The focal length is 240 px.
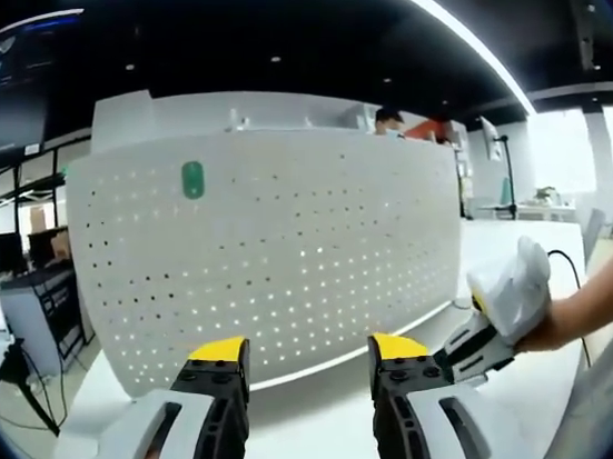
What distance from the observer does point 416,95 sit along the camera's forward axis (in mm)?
3063

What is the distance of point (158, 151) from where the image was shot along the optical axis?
23.4 cm

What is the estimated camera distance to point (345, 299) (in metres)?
0.351

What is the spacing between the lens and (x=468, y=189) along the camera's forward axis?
389.9cm

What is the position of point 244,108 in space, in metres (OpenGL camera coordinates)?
(-0.786, 1.530, -2.635)

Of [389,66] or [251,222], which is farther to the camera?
[389,66]

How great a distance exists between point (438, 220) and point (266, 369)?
1.385 feet

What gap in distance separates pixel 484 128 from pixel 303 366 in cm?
214.1

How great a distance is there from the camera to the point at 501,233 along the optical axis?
1017mm

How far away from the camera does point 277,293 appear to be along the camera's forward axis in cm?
30.7

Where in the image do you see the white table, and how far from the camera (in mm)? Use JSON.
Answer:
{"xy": [313, 422], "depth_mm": 229}

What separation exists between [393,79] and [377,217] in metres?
3.278

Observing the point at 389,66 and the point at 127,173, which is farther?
the point at 389,66

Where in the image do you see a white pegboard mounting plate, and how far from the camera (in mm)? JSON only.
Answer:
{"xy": [279, 245], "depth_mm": 304}

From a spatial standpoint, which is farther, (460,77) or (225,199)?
(460,77)

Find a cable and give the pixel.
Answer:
(576, 267)

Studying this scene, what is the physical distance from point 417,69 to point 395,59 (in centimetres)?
44.2

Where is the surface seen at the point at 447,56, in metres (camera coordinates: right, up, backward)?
(1.853, 2.263, -2.040)

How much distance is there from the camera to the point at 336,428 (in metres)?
0.215

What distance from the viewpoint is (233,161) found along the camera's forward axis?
0.273m
